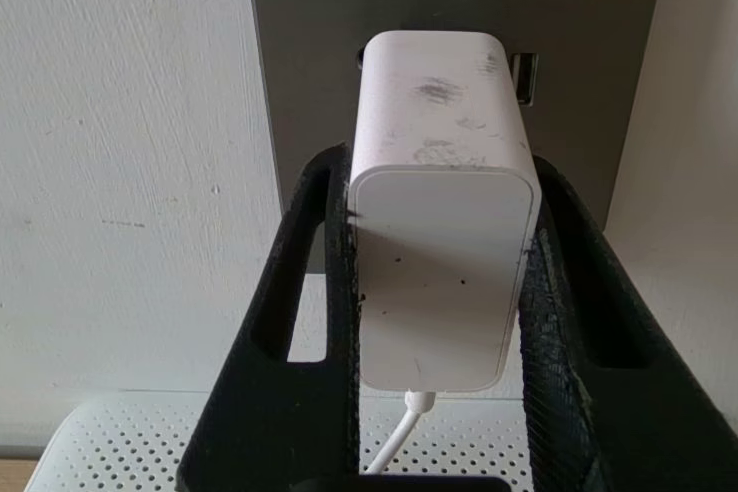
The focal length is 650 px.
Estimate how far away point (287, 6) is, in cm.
13.3
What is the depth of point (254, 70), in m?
0.152
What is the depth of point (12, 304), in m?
0.206
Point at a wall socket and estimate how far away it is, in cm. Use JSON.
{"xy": [335, 28], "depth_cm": 13.5}
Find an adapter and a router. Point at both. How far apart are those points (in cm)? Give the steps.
Adapter: pixel (440, 209), depth: about 10.3 cm
Router: pixel (113, 468), depth: about 20.4 cm
Gap in the image plane: about 12.5 cm
Depth gap = 20.4 - 10.3 = 10.1 cm
Distance = sqrt(gap in the image plane^2 + depth gap^2) = sqrt(12.5^2 + 10.1^2) = 16.1 cm
